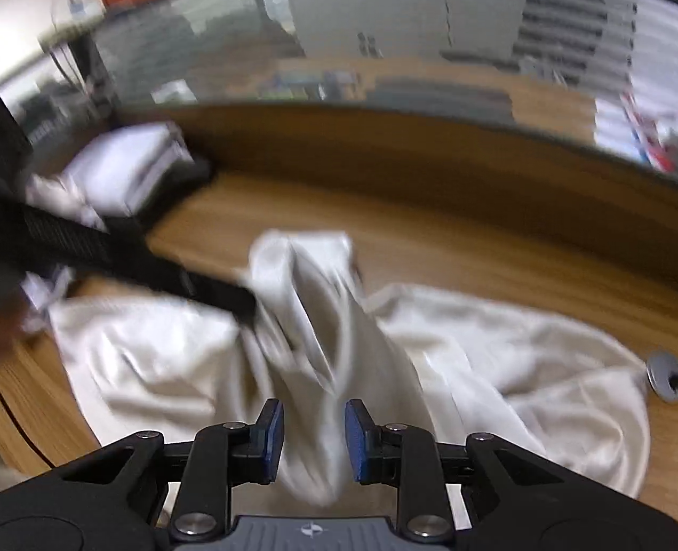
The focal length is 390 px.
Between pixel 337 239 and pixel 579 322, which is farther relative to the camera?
pixel 337 239

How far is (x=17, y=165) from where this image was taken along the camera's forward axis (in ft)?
0.577

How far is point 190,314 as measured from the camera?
460 mm

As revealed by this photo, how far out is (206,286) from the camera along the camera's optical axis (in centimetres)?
16.2

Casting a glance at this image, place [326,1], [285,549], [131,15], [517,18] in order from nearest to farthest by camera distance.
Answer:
1. [285,549]
2. [517,18]
3. [326,1]
4. [131,15]

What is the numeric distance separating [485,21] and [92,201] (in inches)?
24.89

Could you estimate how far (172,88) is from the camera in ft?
1.980

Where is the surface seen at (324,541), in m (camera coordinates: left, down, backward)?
(0.002, 0.039, -0.049)

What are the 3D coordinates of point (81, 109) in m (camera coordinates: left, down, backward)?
(0.490, -0.341, -0.615)

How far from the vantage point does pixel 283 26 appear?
17.48 inches

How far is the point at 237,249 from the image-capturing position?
0.530 meters

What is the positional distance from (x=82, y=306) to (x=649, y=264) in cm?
76.9

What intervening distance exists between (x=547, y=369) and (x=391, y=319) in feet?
0.544

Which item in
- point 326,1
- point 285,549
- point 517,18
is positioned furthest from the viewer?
point 326,1

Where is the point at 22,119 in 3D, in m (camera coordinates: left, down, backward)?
(0.602, -0.325, -0.553)

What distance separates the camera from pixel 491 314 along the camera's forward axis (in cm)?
39.1

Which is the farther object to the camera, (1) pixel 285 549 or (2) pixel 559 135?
(2) pixel 559 135

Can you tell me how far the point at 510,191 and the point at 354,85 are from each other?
233 mm

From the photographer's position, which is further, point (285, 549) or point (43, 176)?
point (43, 176)

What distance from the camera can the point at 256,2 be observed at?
428mm

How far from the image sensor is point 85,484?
2.12 inches

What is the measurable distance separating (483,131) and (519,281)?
176 mm

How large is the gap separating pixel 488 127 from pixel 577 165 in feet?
0.367
